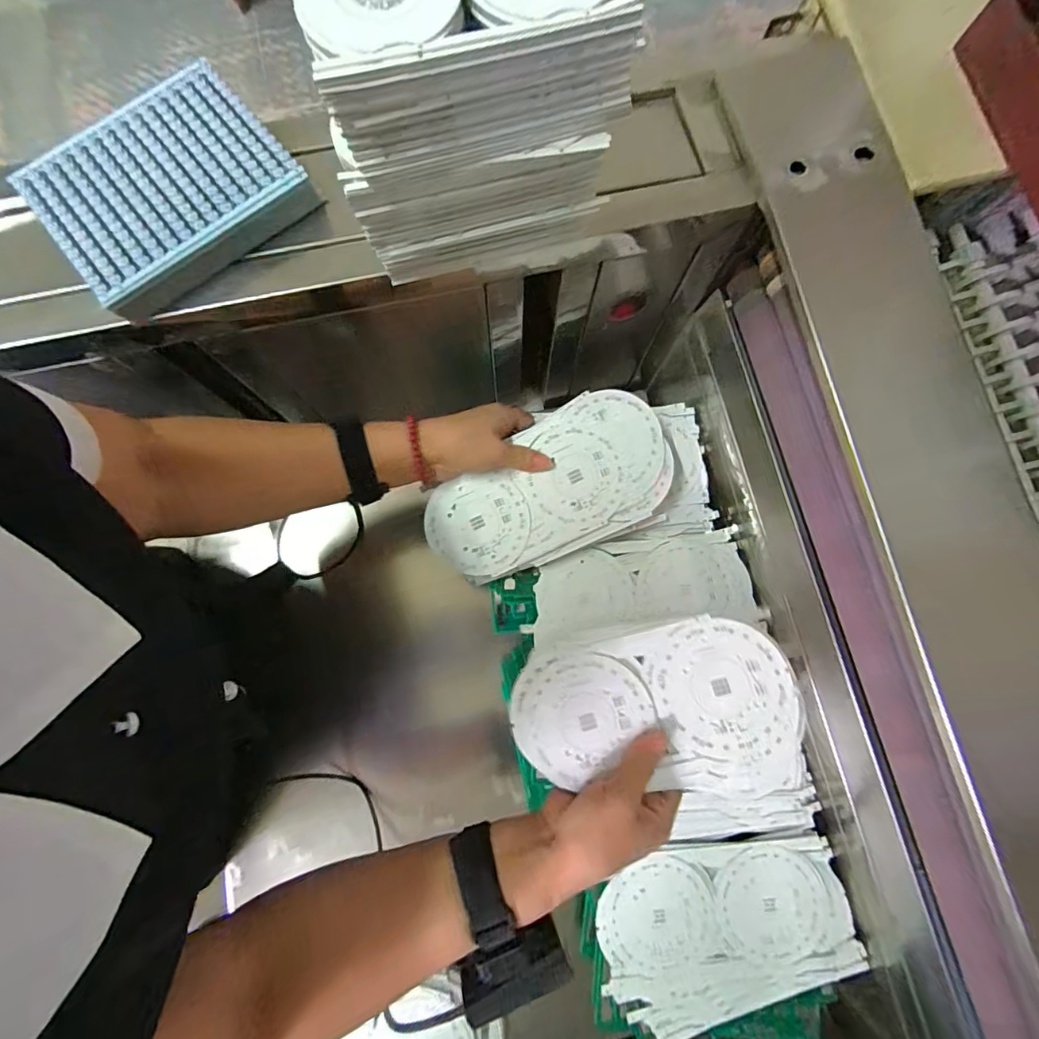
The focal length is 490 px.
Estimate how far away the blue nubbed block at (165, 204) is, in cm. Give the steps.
Endpoints: (64, 259), (264, 125)
True size ~ 16.1 cm
Size in the image = sqrt((264 - 64)**2 + (259 - 125)**2) = 241 px
Depth = focal length * true size / size in the image = 490 * 16.1 / 241 = 32.7 cm
